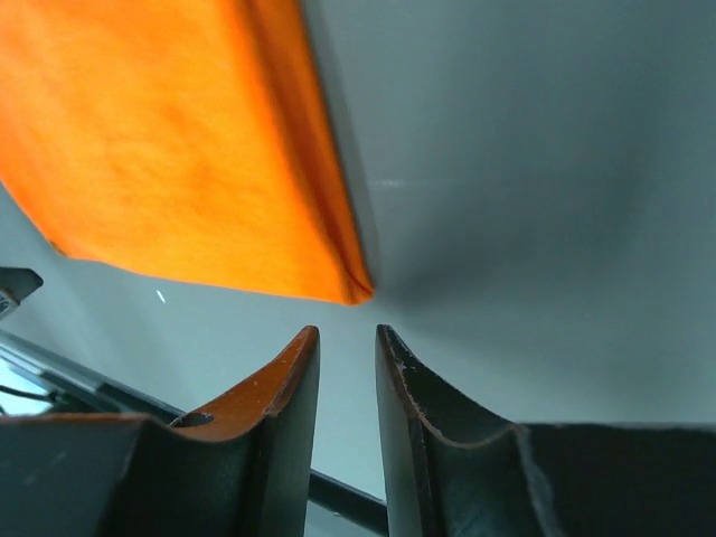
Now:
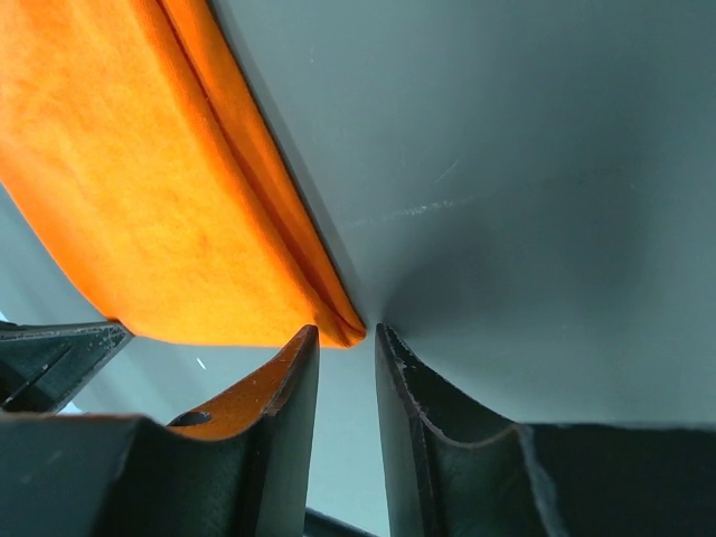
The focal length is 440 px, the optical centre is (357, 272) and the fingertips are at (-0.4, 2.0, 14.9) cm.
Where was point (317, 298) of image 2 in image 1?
[333, 254]
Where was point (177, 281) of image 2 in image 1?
[159, 209]
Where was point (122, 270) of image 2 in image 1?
[83, 185]
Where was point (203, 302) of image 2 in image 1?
[190, 237]
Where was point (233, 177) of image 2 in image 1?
[270, 113]
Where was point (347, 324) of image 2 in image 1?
[357, 283]
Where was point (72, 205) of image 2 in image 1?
[26, 100]
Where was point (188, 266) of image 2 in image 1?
[178, 196]
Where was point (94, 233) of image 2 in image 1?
[52, 137]
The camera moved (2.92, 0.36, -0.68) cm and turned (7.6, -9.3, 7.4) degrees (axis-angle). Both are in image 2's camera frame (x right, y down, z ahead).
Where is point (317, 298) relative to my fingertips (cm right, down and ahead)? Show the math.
In image 1: (333, 254)
Lens distortion: small
With the camera's turn undone = (333, 254) rotated by (-7.6, 9.3, -7.4) degrees = (406, 311)
Shift in x = 406 - 317 = 89 px
Pixels from centre = 406 - 357 = 49 px
Depth = (focal length * move right - pixels from centre * move ahead) / shift = (440 * 2.92 - 49 * (-0.68)) / 89 = (1284.8 - (-33.32)) / 89 = 1318.12 / 89 = 14.8 cm
Right of the camera = (x - centre x) * depth / focal length = (317 - 357) * 14.8 / 440 = -1.3 cm
Down from the camera = (y - centre y) * depth / focal length = (298 - 272) * 14.8 / 440 = 0.9 cm
From the fingertips = (right, down, depth) - fingertips = (-1.3, 0.9, 14.8) - (-0.4, 2.0, 14.9) = (-0.9, -1.1, -0.1) cm
If I closed now, would that point be between the fingertips? maybe
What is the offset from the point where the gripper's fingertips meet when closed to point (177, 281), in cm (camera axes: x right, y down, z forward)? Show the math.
In image 1: (159, 209)
Lens distortion: small
With the camera's turn undone = (159, 209) rotated by (-7.6, 9.3, -7.4) degrees = (238, 290)
Shift in x = 238 - 177 = 61 px
Pixels from centre = 238 - 357 = -119 px
Depth = (focal length * move right - pixels from centre * move ahead) / shift = (440 * 2.92 - (-119) * (-0.68)) / 61 = (1284.8 - 80.92) / 61 = 1203.88 / 61 = 19.7 cm
Right of the camera = (x - centre x) * depth / focal length = (177 - 357) * 19.7 / 440 = -8.1 cm
Down from the camera = (y - centre y) * depth / focal length = (281 - 272) * 19.7 / 440 = 0.4 cm
From the fingertips = (right, down, depth) - fingertips = (-8.1, 0.4, 19.7) - (-0.4, 2.0, 14.9) = (-7.7, -1.6, 4.8) cm
If I closed now, would that point be between the fingertips? no
